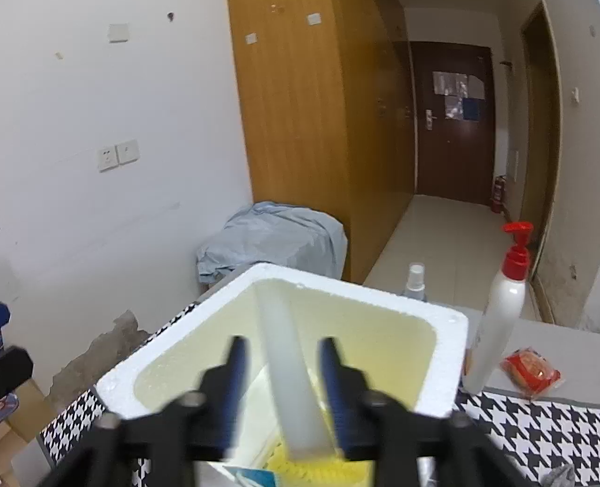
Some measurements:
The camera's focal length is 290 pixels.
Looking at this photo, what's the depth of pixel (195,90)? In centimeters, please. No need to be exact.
about 115 centimeters
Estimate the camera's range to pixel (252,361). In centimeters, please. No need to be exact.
about 23 centimeters
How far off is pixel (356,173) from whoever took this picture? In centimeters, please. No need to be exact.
about 141 centimeters
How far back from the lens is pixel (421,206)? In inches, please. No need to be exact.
about 123 inches
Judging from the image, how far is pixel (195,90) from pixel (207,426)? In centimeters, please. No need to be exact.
about 141 centimeters
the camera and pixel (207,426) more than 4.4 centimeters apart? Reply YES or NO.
YES
